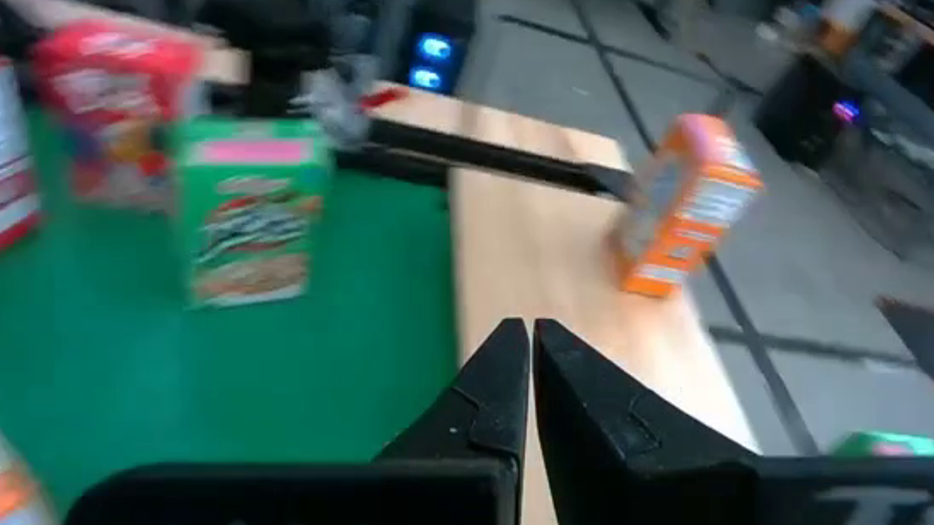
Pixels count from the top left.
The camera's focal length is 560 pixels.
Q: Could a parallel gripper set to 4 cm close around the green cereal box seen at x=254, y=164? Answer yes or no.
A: No
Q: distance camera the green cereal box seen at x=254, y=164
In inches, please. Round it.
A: About 12 in
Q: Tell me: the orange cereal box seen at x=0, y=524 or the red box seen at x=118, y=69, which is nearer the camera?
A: The orange cereal box
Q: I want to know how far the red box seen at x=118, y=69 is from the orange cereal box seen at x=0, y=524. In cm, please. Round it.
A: About 26 cm
